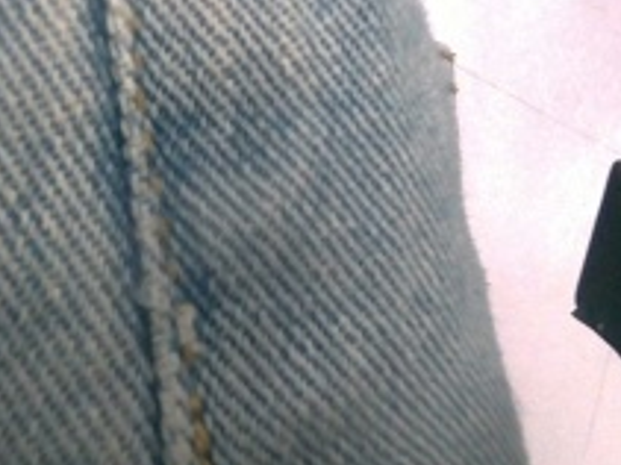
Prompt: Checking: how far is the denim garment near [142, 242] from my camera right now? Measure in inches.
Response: Estimated at 1.4 in.

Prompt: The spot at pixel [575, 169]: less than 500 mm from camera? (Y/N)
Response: Y

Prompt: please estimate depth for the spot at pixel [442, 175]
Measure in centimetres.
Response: It's roughly 5.3 cm from the lens.

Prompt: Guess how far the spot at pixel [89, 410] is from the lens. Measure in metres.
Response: The camera is 0.033 m from the spot at pixel [89, 410].

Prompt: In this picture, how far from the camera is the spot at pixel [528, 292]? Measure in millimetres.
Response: 195 mm from the camera.

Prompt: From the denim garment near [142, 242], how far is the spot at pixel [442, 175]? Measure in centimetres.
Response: Best guess: 2.7 cm.

